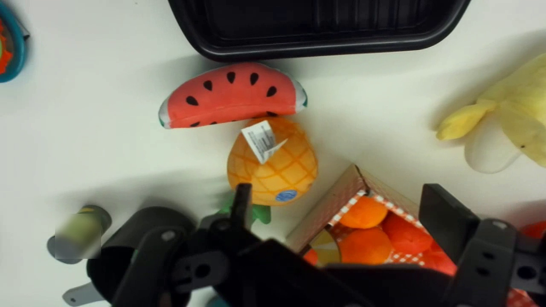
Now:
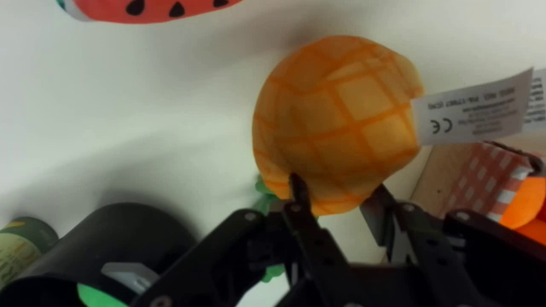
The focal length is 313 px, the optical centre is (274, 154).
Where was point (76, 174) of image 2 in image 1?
[131, 184]
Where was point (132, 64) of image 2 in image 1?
[179, 132]
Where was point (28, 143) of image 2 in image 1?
[106, 163]
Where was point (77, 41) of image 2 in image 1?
[150, 116]
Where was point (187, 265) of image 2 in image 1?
on the gripper
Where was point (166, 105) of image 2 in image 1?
[194, 155]
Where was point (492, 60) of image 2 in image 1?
[374, 160]
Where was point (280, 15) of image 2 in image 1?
hidden
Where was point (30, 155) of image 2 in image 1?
[106, 170]
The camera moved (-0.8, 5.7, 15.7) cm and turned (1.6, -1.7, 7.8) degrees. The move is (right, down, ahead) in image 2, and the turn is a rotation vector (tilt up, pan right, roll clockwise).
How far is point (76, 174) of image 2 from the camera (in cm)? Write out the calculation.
In image 1: (131, 184)
Lens distortion: small
With the camera's turn undone = (131, 184) rotated by (-1.6, 1.7, -7.8) degrees = (147, 211)
Parallax in x = 147 - 76 = 71 px
Pixels from centre = 147 - 274 = -127 px
Depth = (focal length · move right - pixels from centre · move ahead) / parallax = (313 · (-0.8) - (-127) · 15.7) / 71 = (-250.4 - (-1993.9)) / 71 = 1743.5 / 71 = 24.6 cm
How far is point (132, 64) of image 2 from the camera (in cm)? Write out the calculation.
In image 1: (179, 132)
Lens distortion: small
With the camera's turn undone = (179, 132) rotated by (-1.6, 1.7, -7.8) degrees = (188, 153)
Parallax in y = 153 - 64 = 89 px
Pixels from centre = 153 - 154 = -1 px
Depth = (focal length · move down - pixels from centre · move ahead) / parallax = (313 · 5.7 - (-1) · 15.7) / 89 = (1784.1 - (-15.7)) / 89 = 1799.8 / 89 = 20.2 cm
